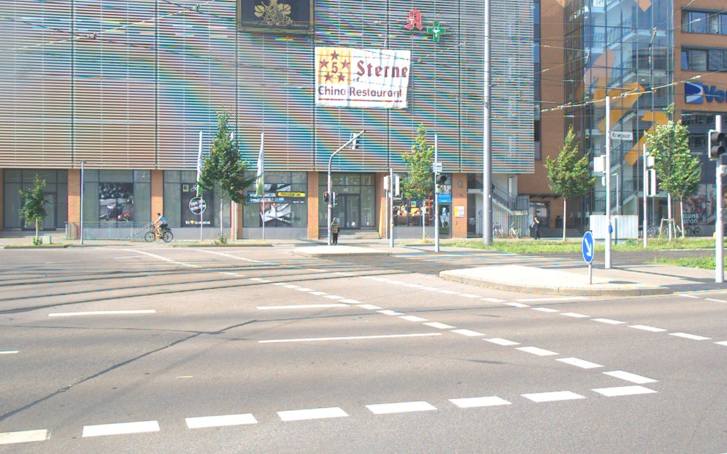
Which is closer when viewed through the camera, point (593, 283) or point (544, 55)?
point (593, 283)

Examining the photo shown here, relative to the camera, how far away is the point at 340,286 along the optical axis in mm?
14894

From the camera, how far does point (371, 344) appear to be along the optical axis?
27.7ft

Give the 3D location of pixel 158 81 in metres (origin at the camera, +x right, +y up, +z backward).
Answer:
(-13.92, 9.44, -51.12)

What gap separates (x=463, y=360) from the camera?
759 cm

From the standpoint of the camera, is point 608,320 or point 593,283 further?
point 593,283

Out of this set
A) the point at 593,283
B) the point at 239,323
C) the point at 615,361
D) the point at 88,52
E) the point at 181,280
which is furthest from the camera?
the point at 88,52

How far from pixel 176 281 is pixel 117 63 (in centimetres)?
3820

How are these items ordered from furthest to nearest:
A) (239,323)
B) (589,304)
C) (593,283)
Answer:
1. (593,283)
2. (589,304)
3. (239,323)

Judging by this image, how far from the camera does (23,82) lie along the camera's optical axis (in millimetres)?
49619

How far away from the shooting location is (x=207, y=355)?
777cm

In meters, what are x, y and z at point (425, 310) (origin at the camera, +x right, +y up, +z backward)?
(0.95, -1.22, -11.57)

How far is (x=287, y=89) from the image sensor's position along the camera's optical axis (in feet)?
173

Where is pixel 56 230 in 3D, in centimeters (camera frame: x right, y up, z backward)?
(-2096, -26, -5171)

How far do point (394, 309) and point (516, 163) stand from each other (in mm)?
45887

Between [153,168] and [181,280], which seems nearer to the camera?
[181,280]

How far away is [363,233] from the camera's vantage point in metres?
54.8

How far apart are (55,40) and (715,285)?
46.3 meters

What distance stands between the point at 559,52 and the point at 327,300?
2171 inches

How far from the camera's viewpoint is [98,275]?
1855 cm

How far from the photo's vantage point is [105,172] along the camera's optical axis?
168ft

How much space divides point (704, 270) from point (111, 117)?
42.1 meters

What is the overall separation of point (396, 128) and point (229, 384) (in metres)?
48.5
